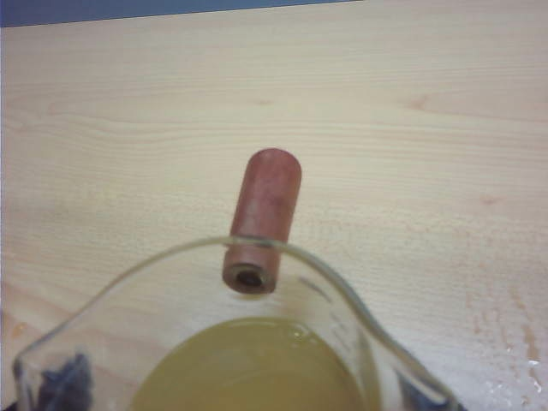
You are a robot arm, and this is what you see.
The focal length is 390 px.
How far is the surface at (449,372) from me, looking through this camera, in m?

0.111 metres.

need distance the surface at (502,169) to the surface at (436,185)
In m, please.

0.030 metres.

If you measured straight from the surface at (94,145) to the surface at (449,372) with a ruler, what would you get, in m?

0.221 metres.

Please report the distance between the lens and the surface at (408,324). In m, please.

0.123 metres.

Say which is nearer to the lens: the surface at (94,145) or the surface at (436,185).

The surface at (436,185).

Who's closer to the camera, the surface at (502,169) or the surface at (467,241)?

The surface at (467,241).

